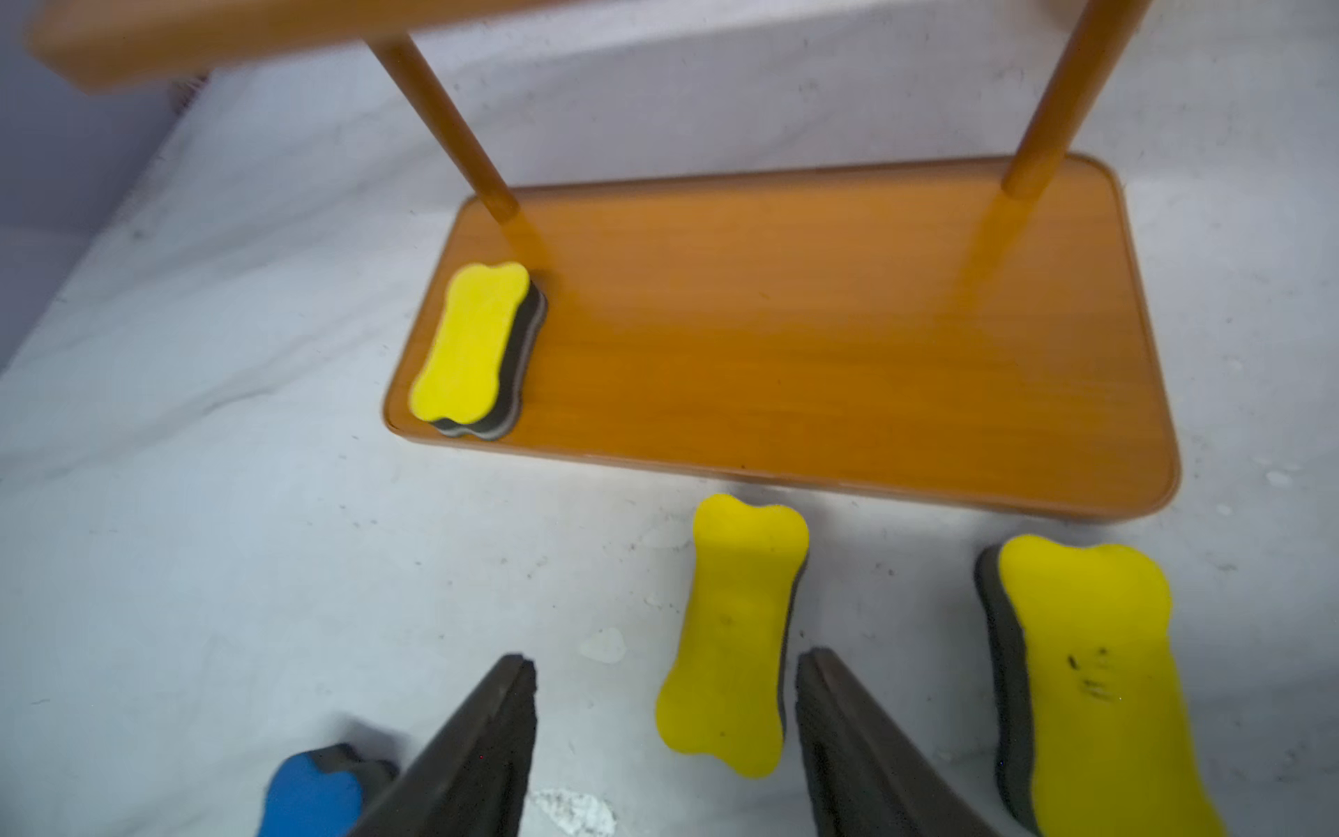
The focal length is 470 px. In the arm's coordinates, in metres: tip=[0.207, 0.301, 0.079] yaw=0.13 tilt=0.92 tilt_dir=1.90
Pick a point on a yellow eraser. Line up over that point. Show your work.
Yellow eraser: at (718, 707)
Going straight down, the gripper lands at: (706, 667)
Offset right in the picture: about 0.003 m
Offset up in the picture: about -0.009 m
Picture right, in the arm's axes = (cos(yaw), sin(yaw)) = (cos(0.13), sin(0.13)) = (0.992, 0.130)
Picture up, in the arm's axes = (-sin(yaw), cos(yaw)) = (-0.130, 0.992)
Move = offset right * picture right + offset up * picture up = 0.003 * (0.992, 0.130) + (-0.009) * (-0.130, 0.992) = (0.004, -0.009) m
Target = tip + move = (0.207, 0.301) + (0.004, -0.009) = (0.211, 0.292) m
Length of the move = sqrt(0.004^2 + (-0.009)^2) = 0.010 m
Lined up before moving (within 0.02 m)? 0.010 < 0.02, so yes
